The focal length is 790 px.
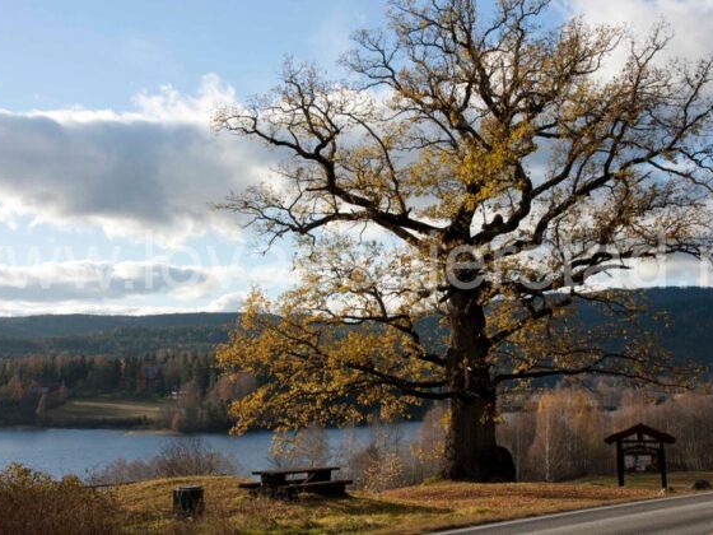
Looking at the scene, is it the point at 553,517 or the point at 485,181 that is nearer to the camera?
the point at 553,517

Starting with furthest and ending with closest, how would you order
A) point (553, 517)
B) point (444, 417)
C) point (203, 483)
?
1. point (444, 417)
2. point (203, 483)
3. point (553, 517)

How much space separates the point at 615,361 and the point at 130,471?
137ft

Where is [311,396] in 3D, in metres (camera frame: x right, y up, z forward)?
(-1.19, -3.42, 20.83)

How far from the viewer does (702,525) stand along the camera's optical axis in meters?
12.9

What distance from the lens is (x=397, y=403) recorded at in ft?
75.6

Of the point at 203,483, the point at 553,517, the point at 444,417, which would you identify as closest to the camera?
the point at 553,517

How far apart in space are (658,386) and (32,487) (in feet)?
53.8

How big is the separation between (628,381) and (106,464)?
51251 mm

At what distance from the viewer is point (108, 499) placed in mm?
13597

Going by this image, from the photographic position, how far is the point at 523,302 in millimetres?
21971

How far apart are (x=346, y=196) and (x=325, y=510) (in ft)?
31.4

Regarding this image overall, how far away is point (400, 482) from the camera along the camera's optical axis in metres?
66.7

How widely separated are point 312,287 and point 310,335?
1325 mm

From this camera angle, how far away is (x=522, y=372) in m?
22.2

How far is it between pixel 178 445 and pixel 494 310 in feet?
143

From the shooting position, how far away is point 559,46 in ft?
70.7

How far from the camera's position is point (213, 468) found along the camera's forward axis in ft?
172

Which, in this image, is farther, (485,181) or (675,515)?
(485,181)

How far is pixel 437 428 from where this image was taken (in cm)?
7455

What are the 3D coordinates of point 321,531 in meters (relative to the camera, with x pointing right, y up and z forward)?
(-0.59, -4.48, 13.35)

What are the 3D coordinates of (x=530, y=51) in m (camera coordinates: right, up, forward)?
(4.88, 6.06, 22.05)

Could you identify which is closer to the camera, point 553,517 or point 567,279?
point 553,517
